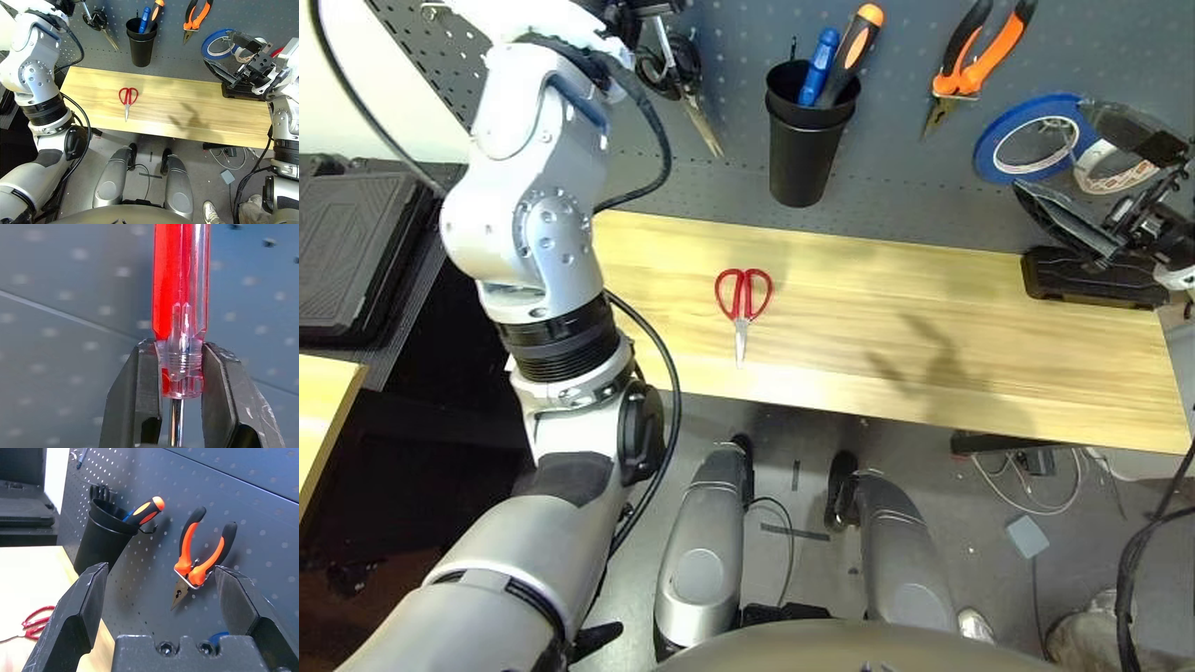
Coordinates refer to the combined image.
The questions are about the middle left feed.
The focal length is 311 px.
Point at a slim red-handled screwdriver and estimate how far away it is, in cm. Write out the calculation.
Location: (180, 263)
Opposite edges: (153, 307), (207, 308)
Apparent span = √((207 − 153)² + (308 − 307)²) = 54 px
Actual span ≈ 2.2 cm
Depth = focal length × actual span / apparent span = 311 × 2.2 / 54 = 12.7 cm
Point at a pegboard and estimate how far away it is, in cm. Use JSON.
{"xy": [27, 263], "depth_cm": 17.3}
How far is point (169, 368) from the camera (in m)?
0.118
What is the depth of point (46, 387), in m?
0.195
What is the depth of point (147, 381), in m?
0.092
